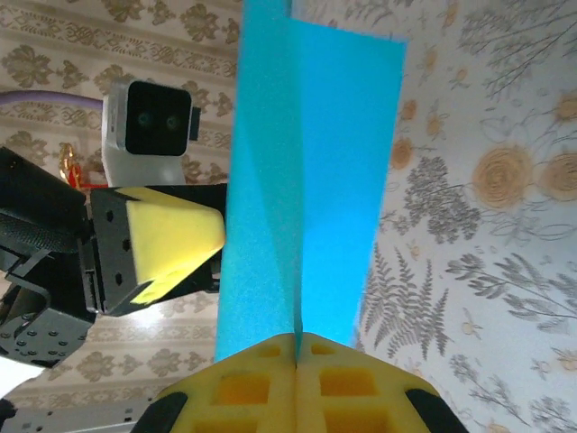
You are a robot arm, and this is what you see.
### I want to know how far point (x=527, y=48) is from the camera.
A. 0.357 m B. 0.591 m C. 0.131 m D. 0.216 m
D

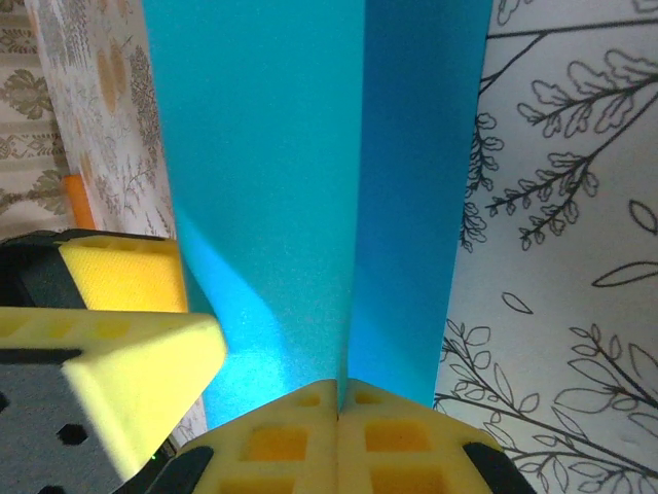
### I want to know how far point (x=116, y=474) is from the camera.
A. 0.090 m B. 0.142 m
A

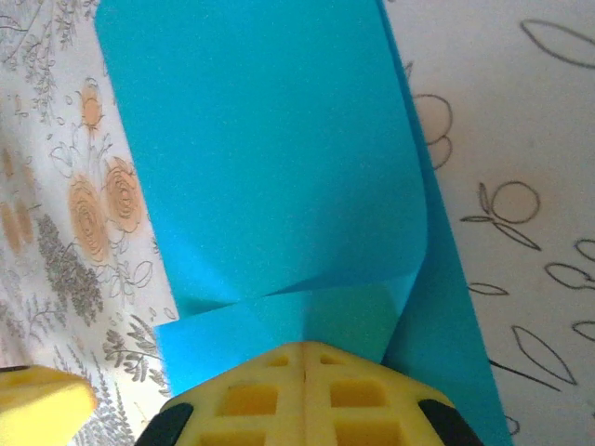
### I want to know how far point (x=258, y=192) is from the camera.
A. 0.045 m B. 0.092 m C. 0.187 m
B

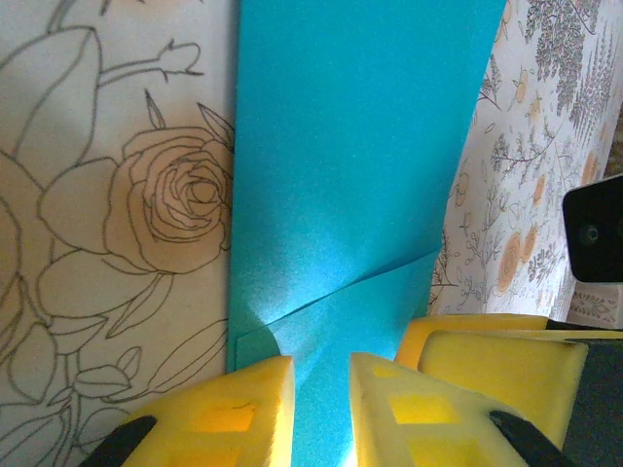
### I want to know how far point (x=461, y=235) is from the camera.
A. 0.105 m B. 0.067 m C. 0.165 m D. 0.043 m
C

